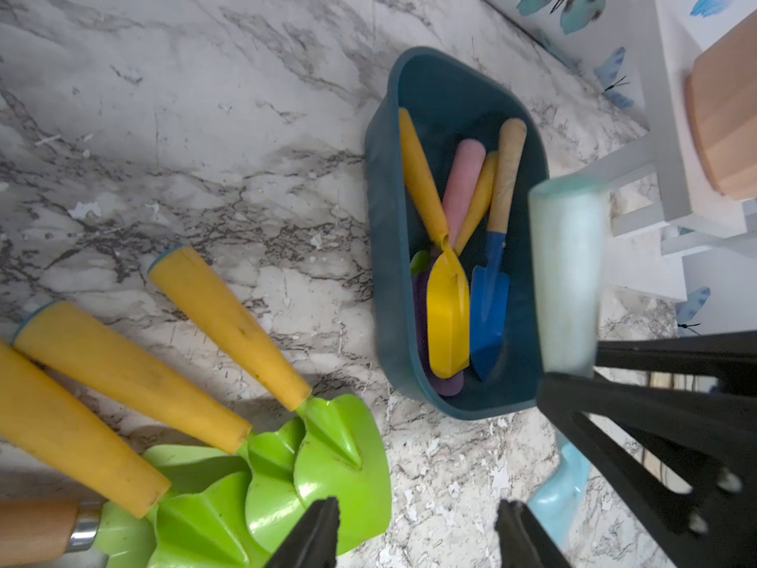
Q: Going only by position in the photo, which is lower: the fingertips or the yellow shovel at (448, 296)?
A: The fingertips
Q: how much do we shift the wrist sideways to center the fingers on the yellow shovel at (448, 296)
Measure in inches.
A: 1.0 inches to the right
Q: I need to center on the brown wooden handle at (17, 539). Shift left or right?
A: Left
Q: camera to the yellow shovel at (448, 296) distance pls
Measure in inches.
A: 10.3 inches
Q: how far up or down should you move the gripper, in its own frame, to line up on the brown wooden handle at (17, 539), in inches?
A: 1.8 inches down
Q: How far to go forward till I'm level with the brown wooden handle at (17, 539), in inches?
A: 0.9 inches
